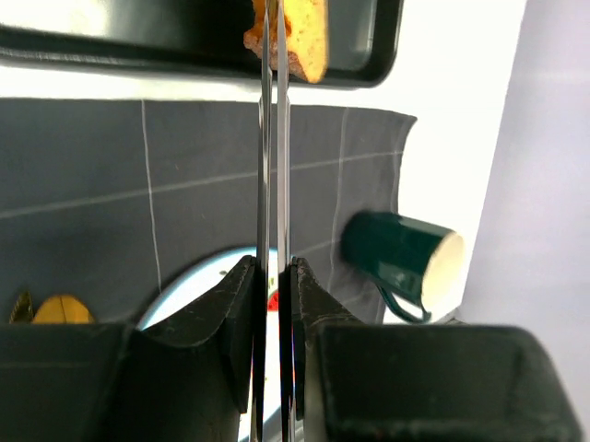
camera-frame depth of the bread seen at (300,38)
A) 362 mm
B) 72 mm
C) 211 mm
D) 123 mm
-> C
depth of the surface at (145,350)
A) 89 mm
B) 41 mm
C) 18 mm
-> B
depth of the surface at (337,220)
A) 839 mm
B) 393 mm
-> B
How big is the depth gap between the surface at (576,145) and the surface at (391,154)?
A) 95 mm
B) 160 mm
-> B
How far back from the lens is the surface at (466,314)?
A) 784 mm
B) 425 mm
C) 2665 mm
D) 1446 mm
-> A
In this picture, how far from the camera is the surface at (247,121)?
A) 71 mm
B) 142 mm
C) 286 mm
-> C
